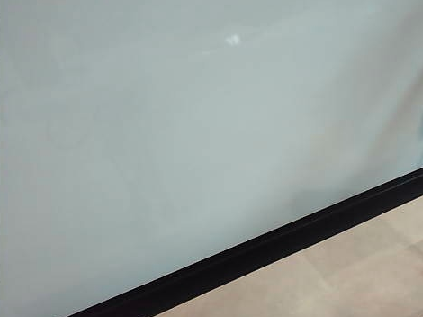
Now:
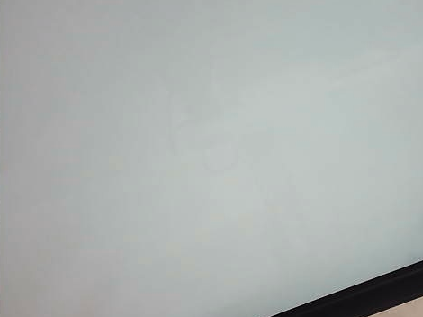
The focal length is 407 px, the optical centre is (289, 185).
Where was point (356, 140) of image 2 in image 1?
[209, 103]
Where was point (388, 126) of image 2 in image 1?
[241, 91]
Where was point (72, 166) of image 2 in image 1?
out of view
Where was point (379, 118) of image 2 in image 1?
[232, 82]
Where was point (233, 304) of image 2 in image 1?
[71, 284]
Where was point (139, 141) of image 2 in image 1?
out of view
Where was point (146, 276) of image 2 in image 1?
out of view
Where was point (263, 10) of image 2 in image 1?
out of view
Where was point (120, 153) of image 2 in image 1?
out of view
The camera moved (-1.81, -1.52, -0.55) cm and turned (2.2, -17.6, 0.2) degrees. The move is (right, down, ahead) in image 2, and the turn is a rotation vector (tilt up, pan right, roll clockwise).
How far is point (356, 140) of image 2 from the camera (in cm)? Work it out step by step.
In image 1: (209, 103)
Lens distortion: small
Without the rotation = (209, 103) rotated by (-2.2, 17.6, -0.2) degrees = (335, 120)
Parallax in x = 335 − 356 = -21 px
Pixels from centre = 335 − 289 = 46 px
Depth = (focal length × move right − pixels from centre × move ahead) ÷ parallax = (407 × (-1.81) − 46 × (-0.55)) ÷ (-21) = (-736.67 − (-25.3)) ÷ (-21) = -711.37 ÷ (-21) = 33.9 cm
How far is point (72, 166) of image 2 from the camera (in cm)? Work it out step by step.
In image 1: out of view, so can't triangulate
Depth ≈ 31.2 cm
